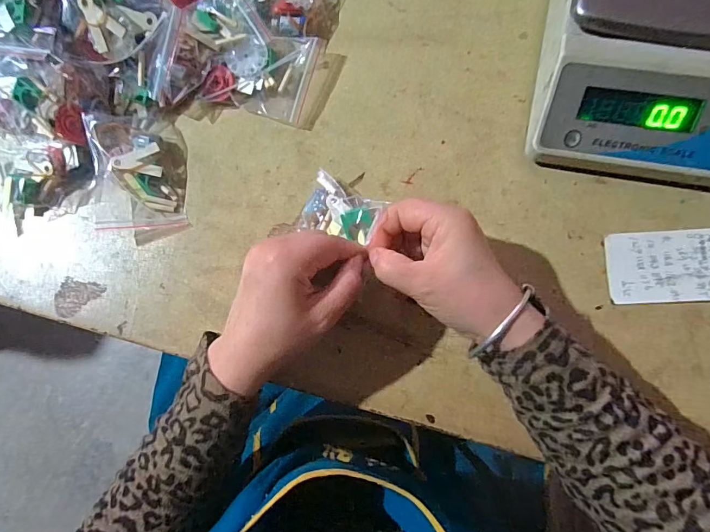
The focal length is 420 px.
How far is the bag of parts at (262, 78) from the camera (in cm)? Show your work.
Edge pixels: (208, 75), (304, 101)
Physical size ≈ 9.4 cm
Size in pixels = sqrt((304 - 208)^2 + (101 - 75)^2) = 99 px
Depth = focal length * physical size / size in pixels = 420 * 9.4 / 99 = 39.9 cm
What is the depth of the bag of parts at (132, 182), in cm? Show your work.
Edge pixels: (138, 126), (138, 245)
Physical size ≈ 11.4 cm
Size in pixels = 245 - 126 = 119 px
Depth = focal length * physical size / size in pixels = 420 * 11.4 / 119 = 40.2 cm
